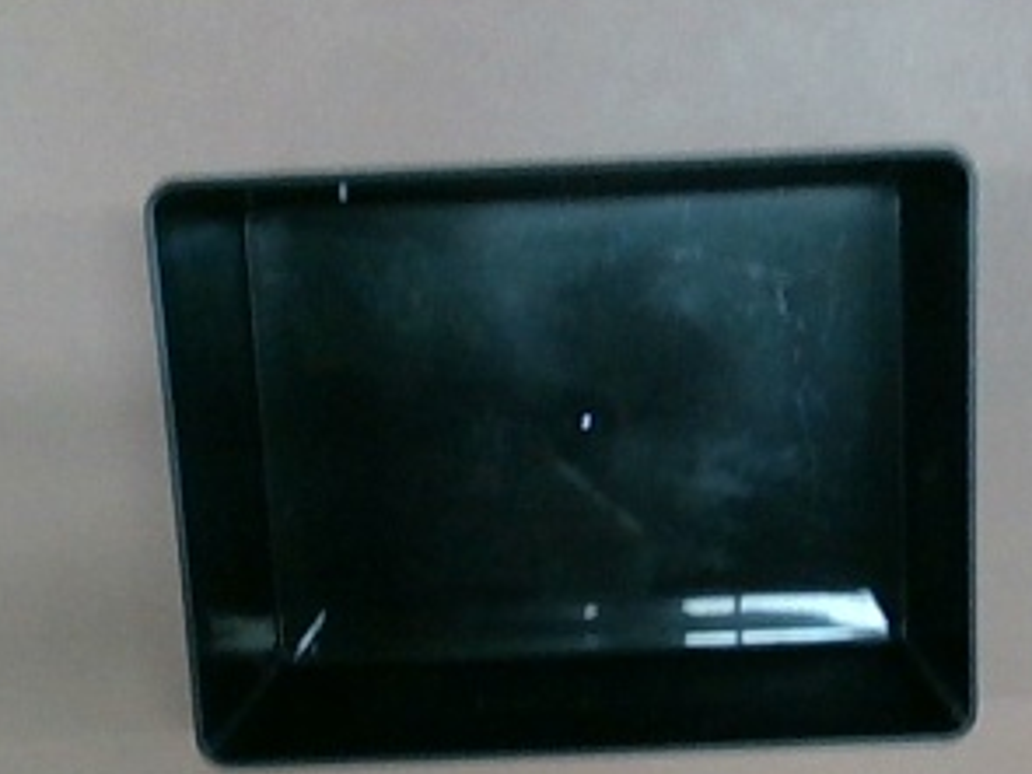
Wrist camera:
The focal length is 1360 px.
Q: Width across the box at (215, 471), please. Measure in m. Return JSON.
A: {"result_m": 0.32}
Q: What's the camera depth reading for the box at (215, 471)? Measure in m. Return JSON.
A: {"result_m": 0.57}
